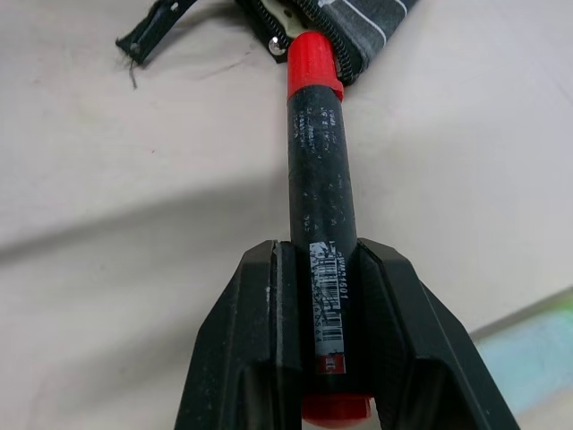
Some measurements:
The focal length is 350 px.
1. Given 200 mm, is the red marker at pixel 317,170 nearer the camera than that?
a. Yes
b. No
a. Yes
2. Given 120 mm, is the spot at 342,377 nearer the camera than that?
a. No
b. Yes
b. Yes
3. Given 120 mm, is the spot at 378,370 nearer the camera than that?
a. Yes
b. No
a. Yes
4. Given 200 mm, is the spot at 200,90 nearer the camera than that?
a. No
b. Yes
b. Yes
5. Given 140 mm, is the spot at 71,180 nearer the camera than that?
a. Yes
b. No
a. Yes
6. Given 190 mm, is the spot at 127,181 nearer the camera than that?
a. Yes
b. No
a. Yes
